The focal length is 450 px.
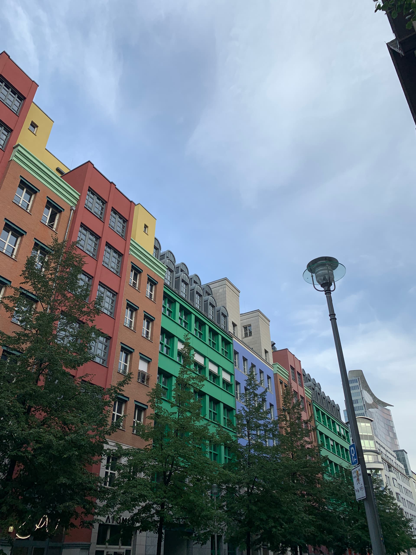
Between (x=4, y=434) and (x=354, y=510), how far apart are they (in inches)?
1002

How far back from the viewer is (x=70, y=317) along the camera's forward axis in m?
18.1

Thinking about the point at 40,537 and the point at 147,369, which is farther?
the point at 147,369

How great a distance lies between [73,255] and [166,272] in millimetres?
17821

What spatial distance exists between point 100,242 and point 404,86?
20.0 meters

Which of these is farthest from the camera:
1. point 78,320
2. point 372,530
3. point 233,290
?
point 233,290

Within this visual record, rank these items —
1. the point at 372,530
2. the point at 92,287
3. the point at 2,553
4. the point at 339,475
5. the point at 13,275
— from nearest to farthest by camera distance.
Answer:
the point at 372,530
the point at 2,553
the point at 13,275
the point at 92,287
the point at 339,475

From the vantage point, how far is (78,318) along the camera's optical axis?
64.4 feet

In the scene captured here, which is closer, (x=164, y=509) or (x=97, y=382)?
(x=164, y=509)

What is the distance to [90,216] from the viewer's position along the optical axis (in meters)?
29.6

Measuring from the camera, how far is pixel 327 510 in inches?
1109

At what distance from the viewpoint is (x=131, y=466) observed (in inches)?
769

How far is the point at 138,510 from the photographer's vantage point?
19.0 meters

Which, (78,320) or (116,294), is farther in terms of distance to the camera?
(116,294)

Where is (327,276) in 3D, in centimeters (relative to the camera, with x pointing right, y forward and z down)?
(370, 1388, -4)

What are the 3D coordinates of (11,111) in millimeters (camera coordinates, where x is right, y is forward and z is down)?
(-11398, 25922, -9604)

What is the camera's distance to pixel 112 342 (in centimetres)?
2805

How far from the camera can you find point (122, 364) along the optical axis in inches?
1145

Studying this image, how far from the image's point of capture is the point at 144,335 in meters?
32.1

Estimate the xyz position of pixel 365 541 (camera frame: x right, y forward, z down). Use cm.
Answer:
(1024, 2903, 1711)

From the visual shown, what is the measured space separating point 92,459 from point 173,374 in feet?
53.3

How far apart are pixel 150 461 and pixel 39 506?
6.48 metres

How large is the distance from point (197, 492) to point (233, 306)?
31.1m
